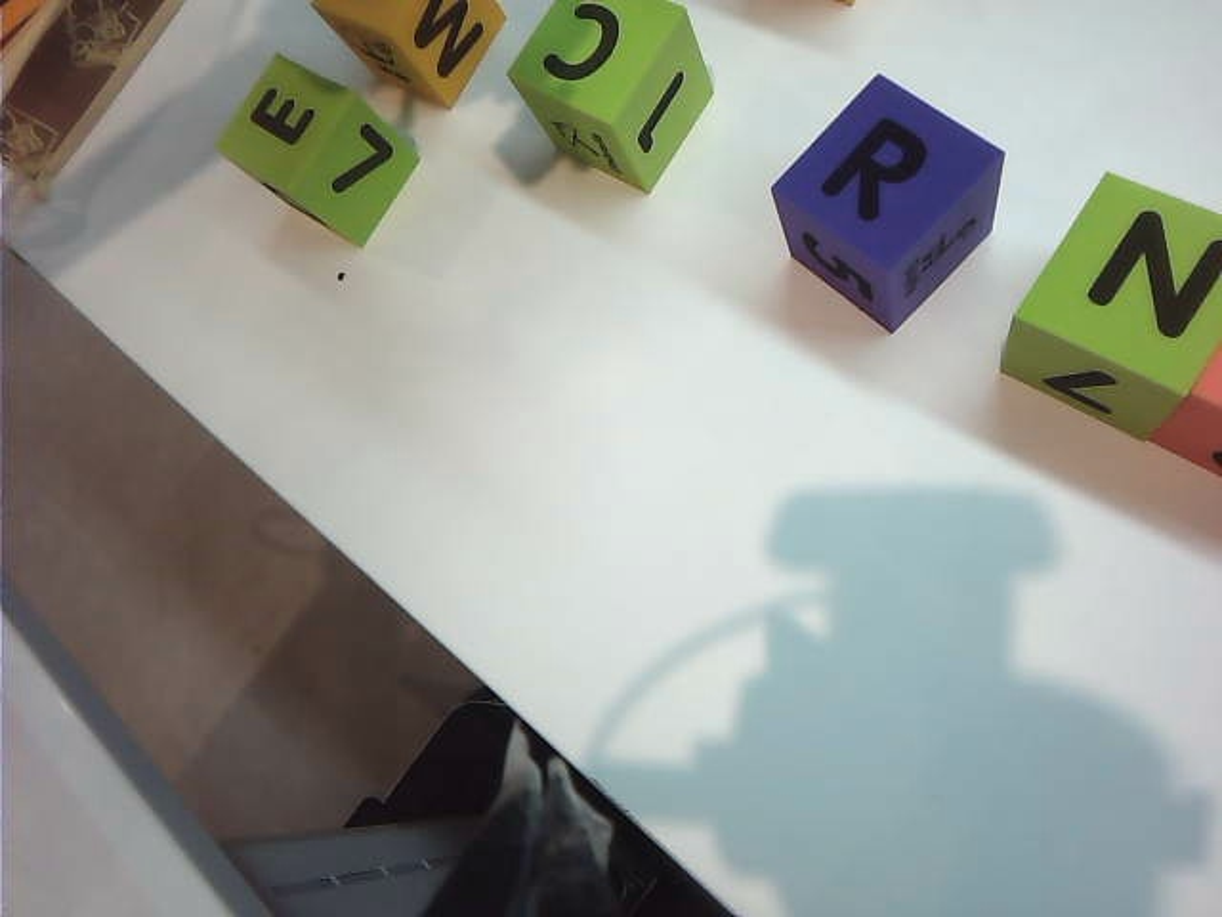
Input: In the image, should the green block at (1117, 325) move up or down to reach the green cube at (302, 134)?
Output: Up
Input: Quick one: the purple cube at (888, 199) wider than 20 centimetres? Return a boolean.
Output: False
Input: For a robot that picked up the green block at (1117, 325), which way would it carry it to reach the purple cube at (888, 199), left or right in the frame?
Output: Left
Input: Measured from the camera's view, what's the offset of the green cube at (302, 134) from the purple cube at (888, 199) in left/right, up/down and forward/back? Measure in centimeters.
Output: Left by 21.4 centimetres; up by 5.1 centimetres; forward by 8.5 centimetres
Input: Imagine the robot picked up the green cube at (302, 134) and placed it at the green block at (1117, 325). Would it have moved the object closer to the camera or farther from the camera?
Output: Closer
